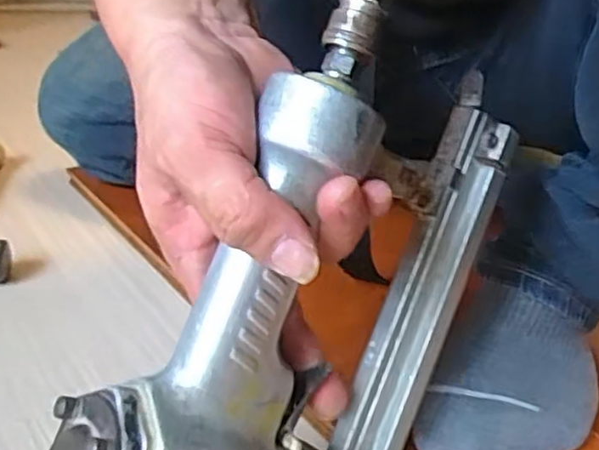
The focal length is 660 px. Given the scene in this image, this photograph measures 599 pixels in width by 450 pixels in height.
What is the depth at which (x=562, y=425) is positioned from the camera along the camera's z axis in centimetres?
34.3

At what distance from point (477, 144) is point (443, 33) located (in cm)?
9.6

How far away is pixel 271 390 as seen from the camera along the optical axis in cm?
27.1

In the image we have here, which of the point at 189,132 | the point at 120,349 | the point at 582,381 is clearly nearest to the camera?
the point at 189,132

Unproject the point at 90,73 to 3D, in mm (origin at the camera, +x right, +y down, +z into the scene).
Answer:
(-174, -129, 608)

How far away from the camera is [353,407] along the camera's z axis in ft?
1.024

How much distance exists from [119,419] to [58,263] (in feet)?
1.222

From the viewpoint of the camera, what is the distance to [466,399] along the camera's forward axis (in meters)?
0.348

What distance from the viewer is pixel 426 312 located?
1.057 ft

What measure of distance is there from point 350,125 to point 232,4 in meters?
0.089

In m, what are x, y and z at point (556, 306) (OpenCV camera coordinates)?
(0.157, 0.050, 0.382)

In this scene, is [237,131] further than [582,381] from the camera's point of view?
No

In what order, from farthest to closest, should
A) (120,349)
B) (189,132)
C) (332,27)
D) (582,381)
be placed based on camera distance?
(120,349) → (582,381) → (332,27) → (189,132)

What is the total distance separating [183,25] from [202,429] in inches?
6.16

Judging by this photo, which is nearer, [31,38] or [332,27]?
[332,27]

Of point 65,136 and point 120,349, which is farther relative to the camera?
point 65,136

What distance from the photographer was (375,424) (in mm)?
318

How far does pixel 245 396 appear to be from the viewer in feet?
0.855

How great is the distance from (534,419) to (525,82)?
187 millimetres

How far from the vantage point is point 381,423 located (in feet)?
1.045

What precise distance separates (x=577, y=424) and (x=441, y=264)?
0.419 feet

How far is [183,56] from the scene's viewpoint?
255 mm

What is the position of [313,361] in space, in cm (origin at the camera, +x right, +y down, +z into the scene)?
(0.8, 6.3, 30.1)
